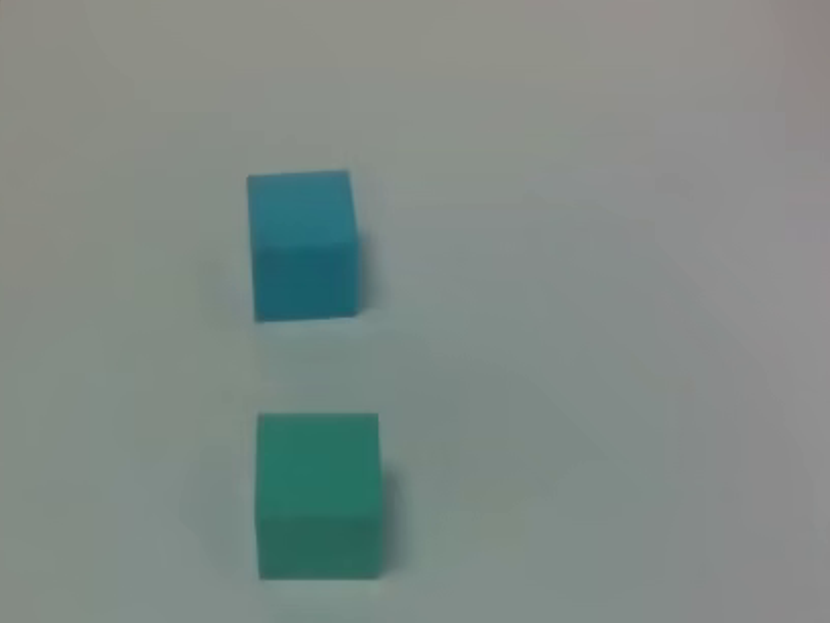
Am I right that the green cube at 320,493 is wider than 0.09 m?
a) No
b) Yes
a
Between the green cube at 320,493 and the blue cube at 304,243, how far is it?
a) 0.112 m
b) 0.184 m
a
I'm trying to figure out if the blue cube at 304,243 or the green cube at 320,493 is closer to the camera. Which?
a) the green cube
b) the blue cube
a
